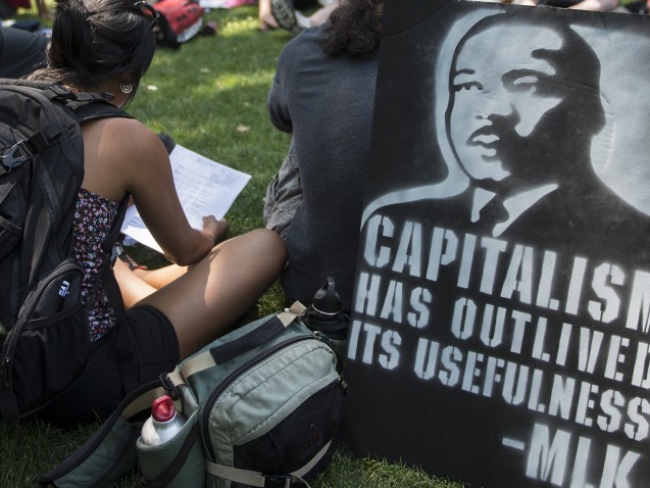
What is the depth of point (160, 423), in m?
2.19
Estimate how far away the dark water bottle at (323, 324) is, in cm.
256.1
